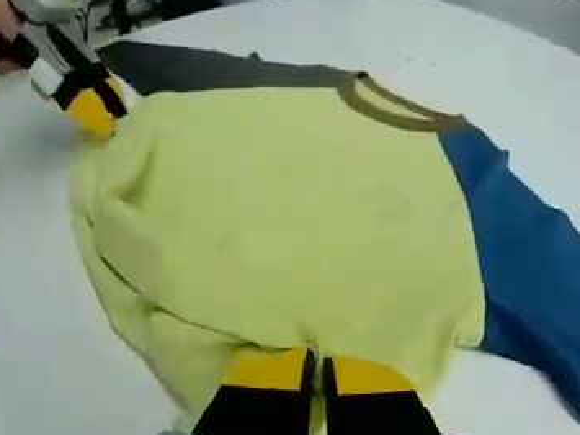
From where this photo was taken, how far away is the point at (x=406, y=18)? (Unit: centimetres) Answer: 57.7
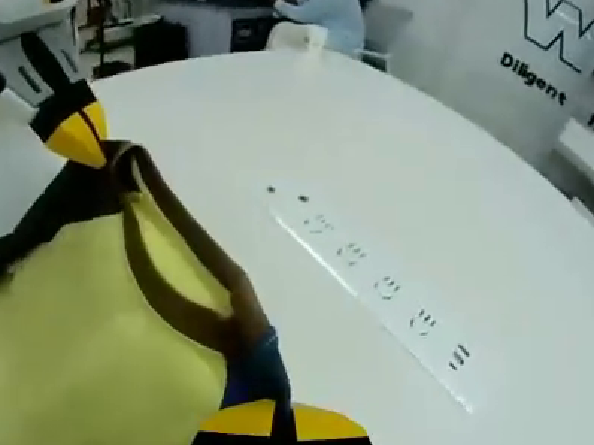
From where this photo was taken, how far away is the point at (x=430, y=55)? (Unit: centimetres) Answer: 194.4
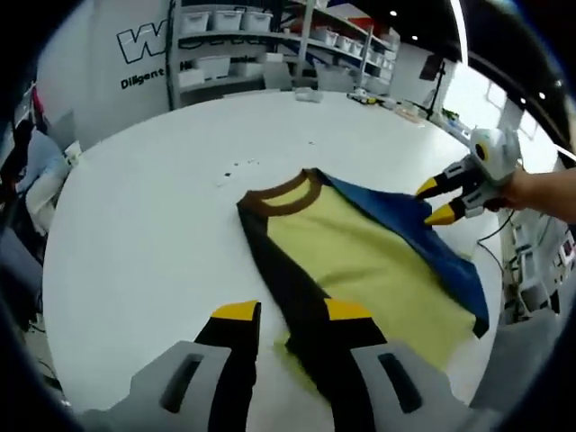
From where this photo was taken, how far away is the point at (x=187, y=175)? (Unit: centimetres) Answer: 31.2
